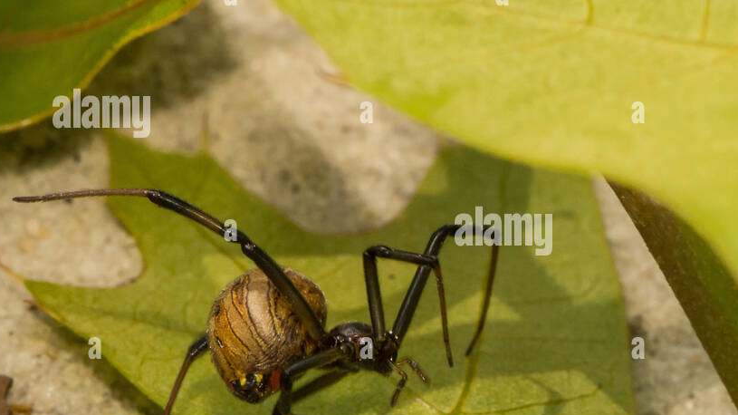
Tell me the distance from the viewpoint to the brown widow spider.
4 inches
